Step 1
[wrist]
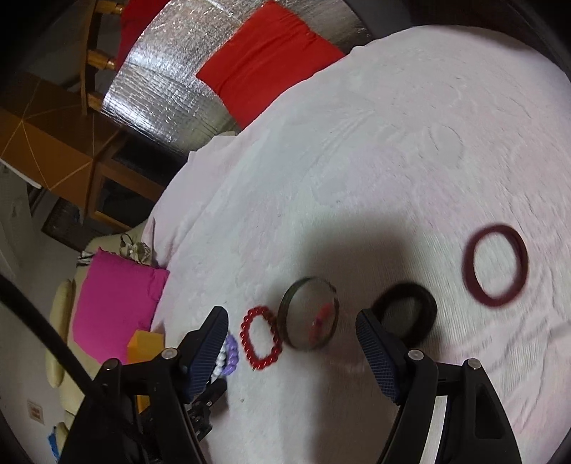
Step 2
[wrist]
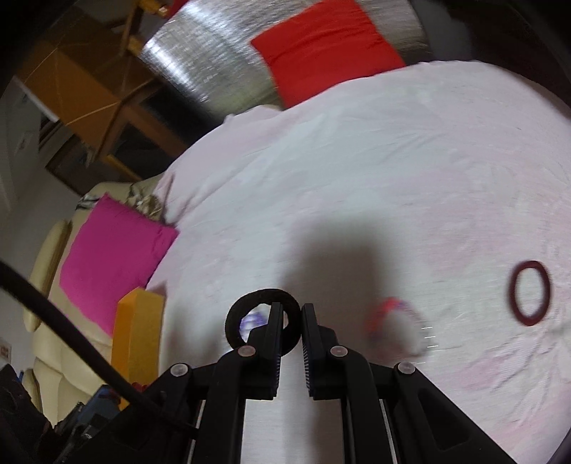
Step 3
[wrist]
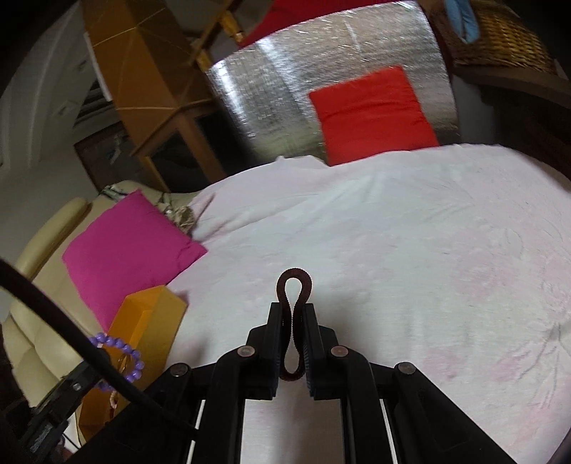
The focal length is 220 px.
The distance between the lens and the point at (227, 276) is 41 centimetres.
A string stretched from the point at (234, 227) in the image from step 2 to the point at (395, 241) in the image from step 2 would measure 25 centimetres.
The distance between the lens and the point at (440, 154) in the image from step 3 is 43 centimetres.
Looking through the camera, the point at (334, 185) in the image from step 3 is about 52 centimetres away.
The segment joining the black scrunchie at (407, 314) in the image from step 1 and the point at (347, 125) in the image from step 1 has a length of 23 centimetres.
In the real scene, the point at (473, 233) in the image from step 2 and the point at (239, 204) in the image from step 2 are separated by 35 centimetres, point to point.
